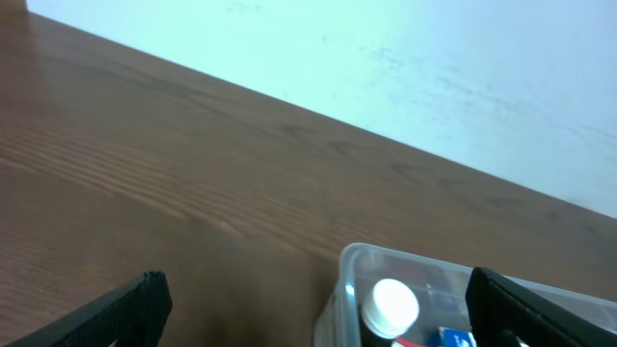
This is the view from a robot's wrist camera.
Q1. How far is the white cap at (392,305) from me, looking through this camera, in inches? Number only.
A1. 7.2

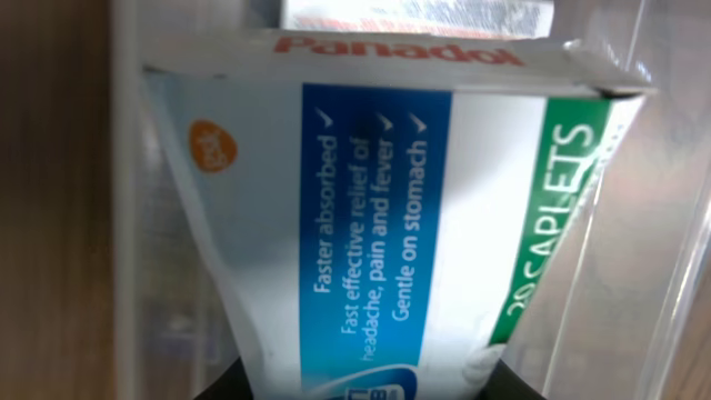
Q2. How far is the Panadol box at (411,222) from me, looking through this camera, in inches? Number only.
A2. 1.9

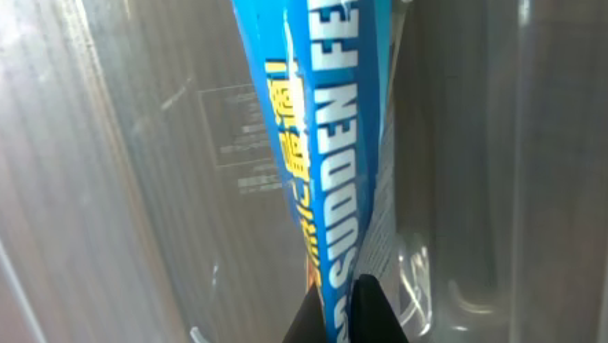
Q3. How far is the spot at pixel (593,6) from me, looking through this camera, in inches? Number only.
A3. 6.0

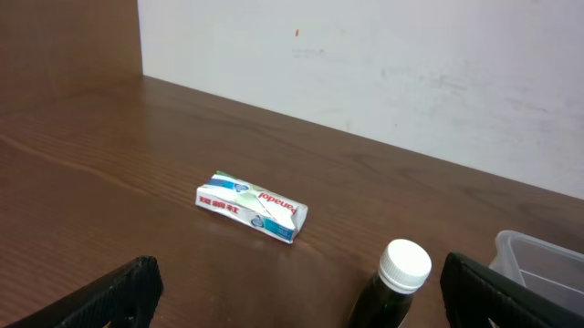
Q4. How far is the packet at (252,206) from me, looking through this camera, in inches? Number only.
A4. 12.8

